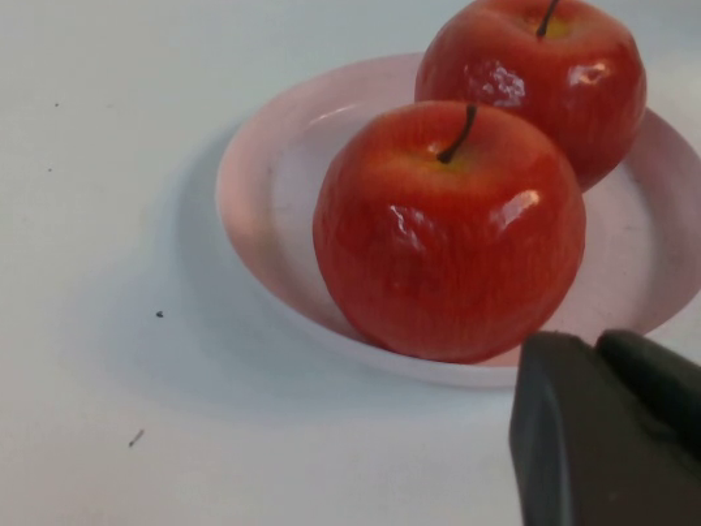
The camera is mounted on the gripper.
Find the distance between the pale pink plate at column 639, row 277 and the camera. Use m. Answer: 0.288
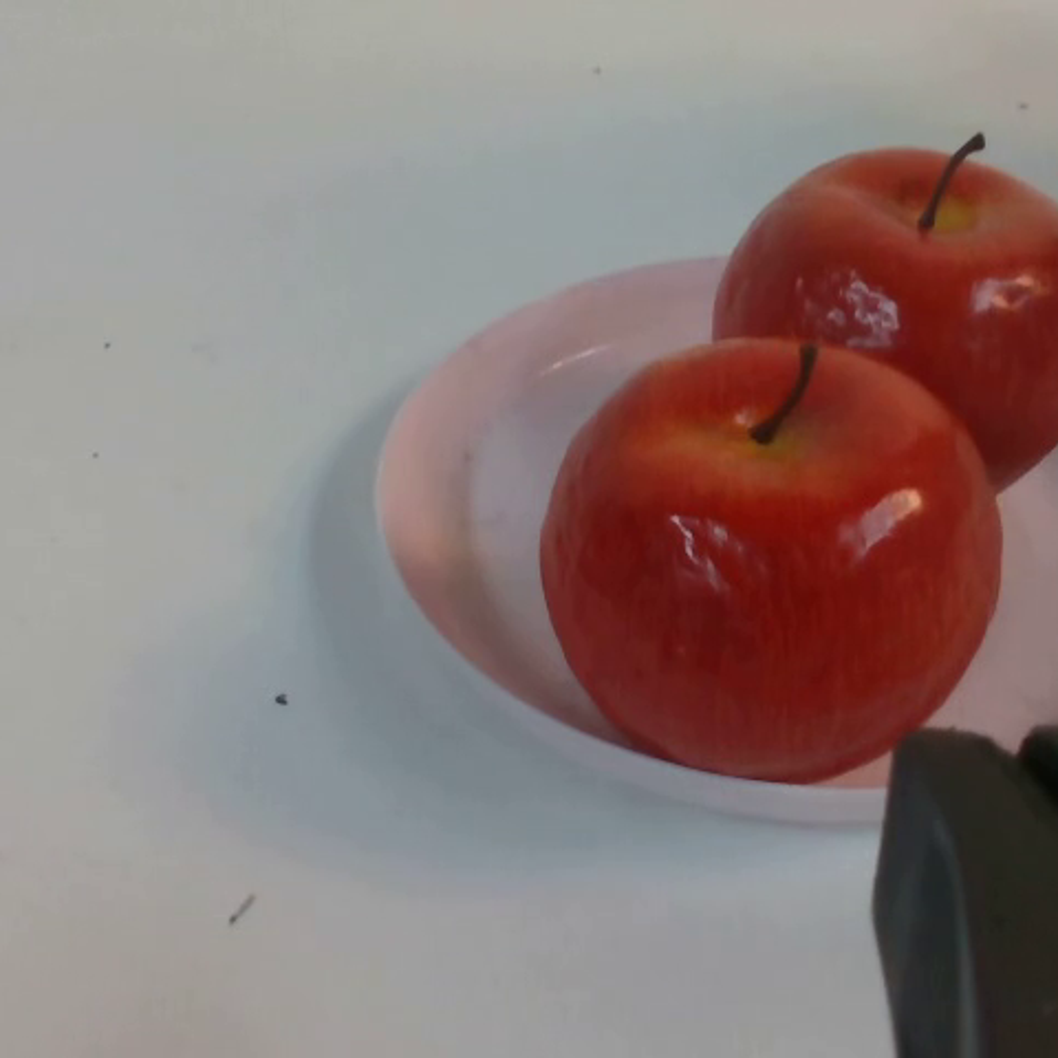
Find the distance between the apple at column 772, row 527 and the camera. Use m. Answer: 0.213
